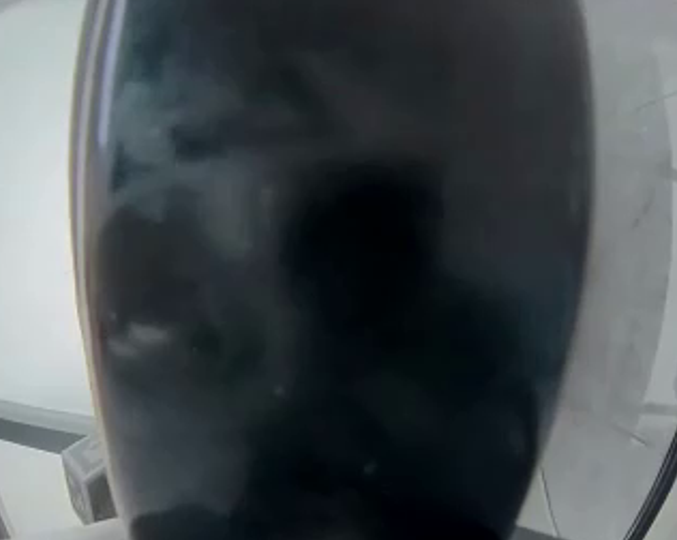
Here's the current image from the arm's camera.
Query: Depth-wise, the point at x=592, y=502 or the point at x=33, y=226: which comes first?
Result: point at x=592, y=502
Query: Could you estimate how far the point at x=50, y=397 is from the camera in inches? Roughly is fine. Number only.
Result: 30
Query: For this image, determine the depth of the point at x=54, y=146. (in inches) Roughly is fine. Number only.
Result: 30
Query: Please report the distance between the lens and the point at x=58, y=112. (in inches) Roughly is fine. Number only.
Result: 30
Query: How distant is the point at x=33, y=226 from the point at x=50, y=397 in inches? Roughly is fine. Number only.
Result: 22
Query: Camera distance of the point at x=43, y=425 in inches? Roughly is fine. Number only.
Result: 27
